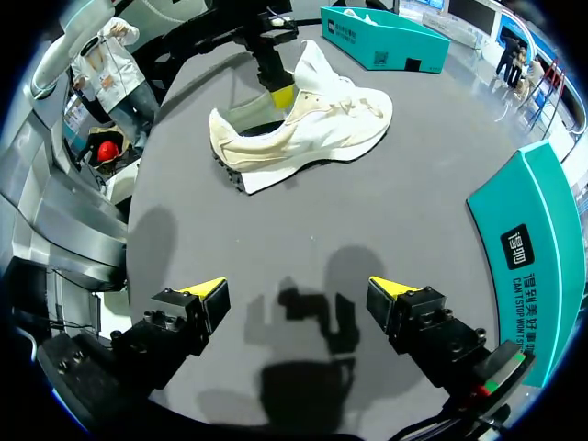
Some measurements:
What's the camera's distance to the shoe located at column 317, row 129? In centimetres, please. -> 22.2
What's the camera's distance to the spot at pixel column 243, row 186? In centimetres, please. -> 28.1
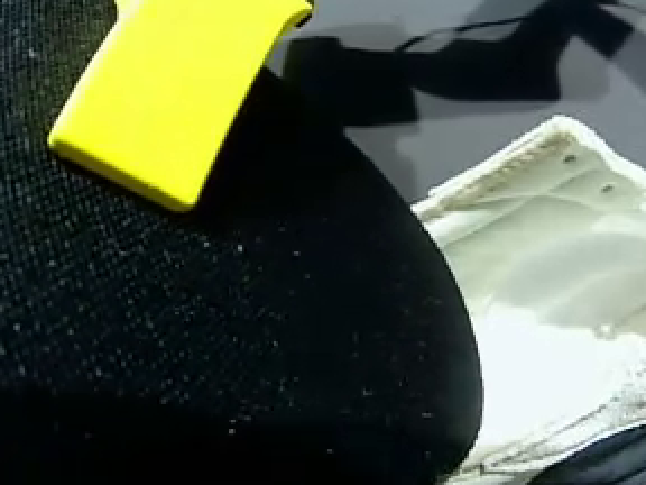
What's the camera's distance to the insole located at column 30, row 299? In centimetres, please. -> 4.0
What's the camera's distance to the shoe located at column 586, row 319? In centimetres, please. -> 16.1
